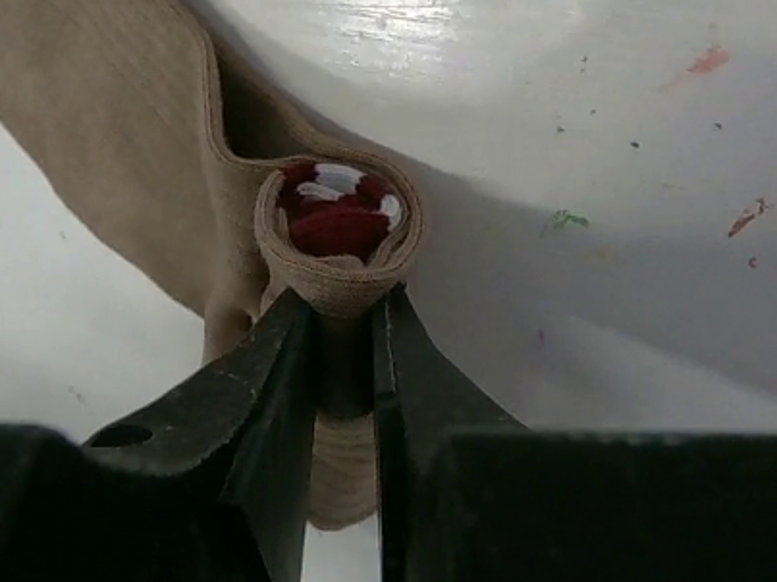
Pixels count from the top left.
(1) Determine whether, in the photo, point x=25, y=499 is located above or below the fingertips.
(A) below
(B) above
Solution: (A) below
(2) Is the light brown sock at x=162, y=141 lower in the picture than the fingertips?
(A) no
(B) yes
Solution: (A) no
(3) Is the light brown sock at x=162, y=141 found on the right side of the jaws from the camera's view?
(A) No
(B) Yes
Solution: (A) No
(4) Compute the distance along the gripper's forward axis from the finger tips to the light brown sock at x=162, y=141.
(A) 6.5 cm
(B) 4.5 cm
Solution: (B) 4.5 cm
